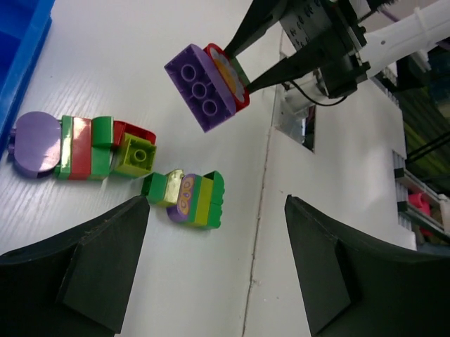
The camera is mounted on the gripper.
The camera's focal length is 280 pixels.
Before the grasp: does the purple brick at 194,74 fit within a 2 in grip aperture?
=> Yes
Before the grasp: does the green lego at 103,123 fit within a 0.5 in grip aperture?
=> No
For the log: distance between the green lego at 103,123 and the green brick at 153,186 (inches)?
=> 3.6 in
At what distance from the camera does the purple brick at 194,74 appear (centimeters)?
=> 22.0 cm
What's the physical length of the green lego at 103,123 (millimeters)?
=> 35 mm
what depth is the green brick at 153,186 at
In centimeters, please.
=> 33.1 cm
